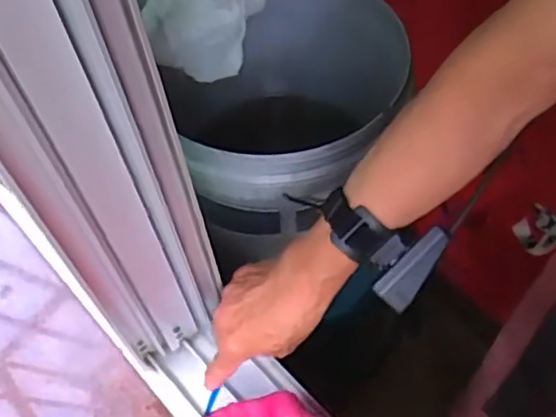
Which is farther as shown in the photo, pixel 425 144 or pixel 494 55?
pixel 425 144

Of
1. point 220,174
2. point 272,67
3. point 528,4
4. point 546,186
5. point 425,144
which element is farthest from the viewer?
point 546,186

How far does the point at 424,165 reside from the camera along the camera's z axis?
1.351ft

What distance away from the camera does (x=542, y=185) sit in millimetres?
986

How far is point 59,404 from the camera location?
0.626 meters

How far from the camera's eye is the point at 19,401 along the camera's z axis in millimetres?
638

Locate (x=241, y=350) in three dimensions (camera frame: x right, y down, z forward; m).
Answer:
(-0.028, 0.109, 0.497)

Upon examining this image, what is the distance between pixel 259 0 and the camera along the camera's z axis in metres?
0.707

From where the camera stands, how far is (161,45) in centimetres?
67.6

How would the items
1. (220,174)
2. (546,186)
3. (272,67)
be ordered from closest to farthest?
(220,174), (272,67), (546,186)

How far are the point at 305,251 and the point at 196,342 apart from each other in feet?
0.635

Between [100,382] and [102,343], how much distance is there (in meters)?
0.041

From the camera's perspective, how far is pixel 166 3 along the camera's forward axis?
65.3cm

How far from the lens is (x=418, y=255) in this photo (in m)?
0.458

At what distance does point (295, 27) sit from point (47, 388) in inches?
18.98

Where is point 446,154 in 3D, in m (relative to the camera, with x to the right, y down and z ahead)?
(0.112, -0.037, 0.409)

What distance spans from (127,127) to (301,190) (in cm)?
23.5

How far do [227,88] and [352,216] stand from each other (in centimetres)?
41.2

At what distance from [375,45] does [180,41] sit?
252 millimetres

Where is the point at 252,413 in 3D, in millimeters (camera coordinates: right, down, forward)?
(-21, 176, 554)

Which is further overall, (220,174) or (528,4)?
(220,174)

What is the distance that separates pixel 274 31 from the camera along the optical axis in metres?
0.746
